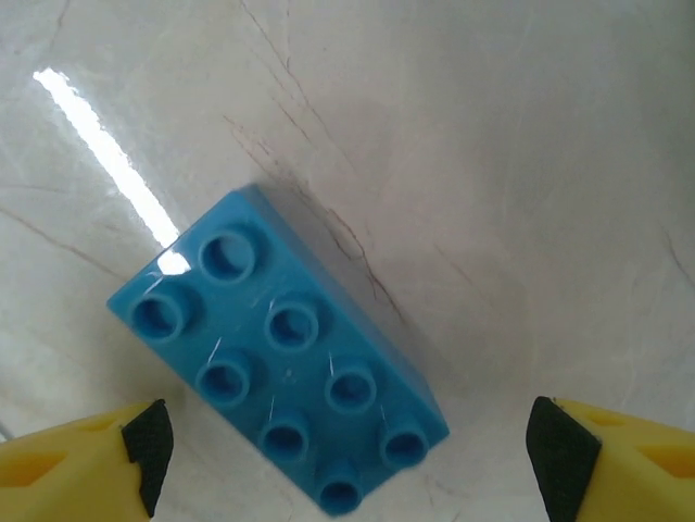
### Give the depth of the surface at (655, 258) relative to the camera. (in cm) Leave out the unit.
9.8

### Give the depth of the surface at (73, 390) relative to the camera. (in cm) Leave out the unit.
9.8

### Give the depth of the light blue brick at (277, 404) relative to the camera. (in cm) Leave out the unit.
8.0

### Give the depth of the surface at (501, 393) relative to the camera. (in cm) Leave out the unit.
10.4

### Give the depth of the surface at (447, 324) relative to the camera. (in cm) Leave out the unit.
9.9

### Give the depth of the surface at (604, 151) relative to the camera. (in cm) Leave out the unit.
9.1

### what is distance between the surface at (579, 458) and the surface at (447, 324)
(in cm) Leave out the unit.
3.6

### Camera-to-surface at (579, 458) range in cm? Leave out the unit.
7.5

